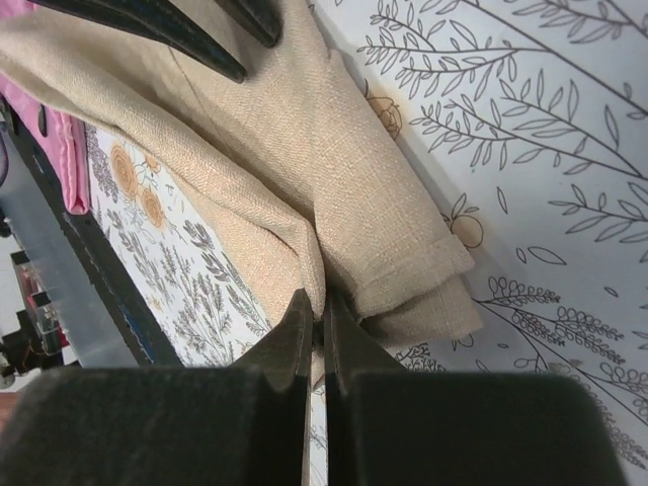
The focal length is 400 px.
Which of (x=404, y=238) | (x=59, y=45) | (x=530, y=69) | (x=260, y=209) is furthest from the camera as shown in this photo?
(x=59, y=45)

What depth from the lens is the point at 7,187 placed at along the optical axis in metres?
0.703

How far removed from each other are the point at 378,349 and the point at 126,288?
35.5 cm

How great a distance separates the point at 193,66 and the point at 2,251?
59.43 inches

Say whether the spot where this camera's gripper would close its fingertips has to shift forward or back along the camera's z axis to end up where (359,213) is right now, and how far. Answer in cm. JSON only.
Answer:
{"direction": "back", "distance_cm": 2.8}

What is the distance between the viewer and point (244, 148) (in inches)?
6.37

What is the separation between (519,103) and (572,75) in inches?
0.47

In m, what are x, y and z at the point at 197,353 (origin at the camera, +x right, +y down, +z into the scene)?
(-0.096, 0.081, 0.302)

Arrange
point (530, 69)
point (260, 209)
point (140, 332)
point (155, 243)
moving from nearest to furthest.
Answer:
point (530, 69), point (260, 209), point (155, 243), point (140, 332)

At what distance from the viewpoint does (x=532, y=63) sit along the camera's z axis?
91 mm

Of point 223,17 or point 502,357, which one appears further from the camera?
point 223,17

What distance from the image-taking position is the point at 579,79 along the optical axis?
0.282 feet

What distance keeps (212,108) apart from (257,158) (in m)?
0.032

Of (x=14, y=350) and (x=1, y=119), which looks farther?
(x=14, y=350)

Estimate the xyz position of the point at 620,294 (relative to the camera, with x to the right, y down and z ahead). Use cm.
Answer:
(7.0, 1.1, 9.4)

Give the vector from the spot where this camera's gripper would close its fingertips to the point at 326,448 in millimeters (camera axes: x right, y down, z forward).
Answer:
(3, 89, 64)

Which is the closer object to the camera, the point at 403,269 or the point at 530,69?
the point at 530,69

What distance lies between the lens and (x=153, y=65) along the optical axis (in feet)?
0.603

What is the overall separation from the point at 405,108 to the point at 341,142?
0.069ft

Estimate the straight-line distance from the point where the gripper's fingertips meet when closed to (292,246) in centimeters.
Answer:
2.2

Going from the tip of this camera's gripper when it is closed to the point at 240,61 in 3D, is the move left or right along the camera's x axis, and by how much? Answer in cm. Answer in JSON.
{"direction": "left", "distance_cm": 3.0}

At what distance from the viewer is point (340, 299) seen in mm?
130

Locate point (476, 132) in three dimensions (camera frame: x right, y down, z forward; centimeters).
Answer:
(4.0, -3.1, 10.5)

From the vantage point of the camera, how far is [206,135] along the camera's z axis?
17.4cm

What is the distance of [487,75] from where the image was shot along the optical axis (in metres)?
0.098

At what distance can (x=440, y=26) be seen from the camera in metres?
0.102

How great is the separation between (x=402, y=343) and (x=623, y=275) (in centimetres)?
6.4
